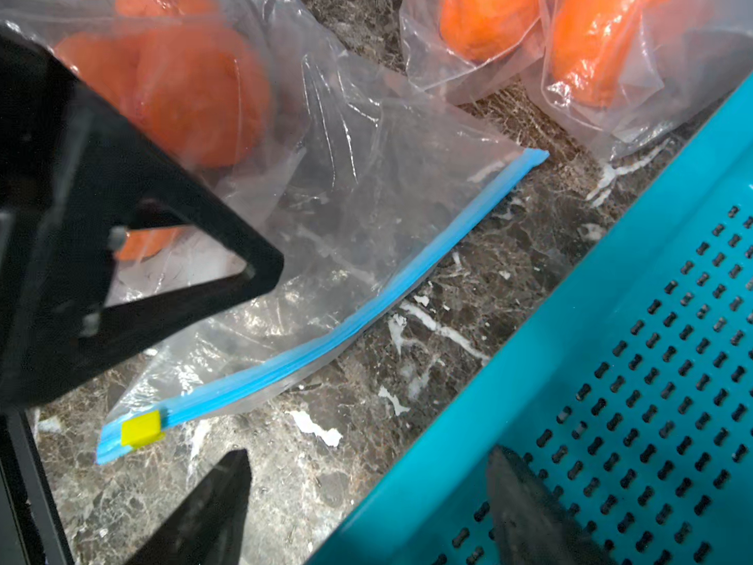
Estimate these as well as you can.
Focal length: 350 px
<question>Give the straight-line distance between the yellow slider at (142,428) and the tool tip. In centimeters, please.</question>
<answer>9.7 cm.</answer>
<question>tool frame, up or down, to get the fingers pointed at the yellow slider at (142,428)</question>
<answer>Down.</answer>
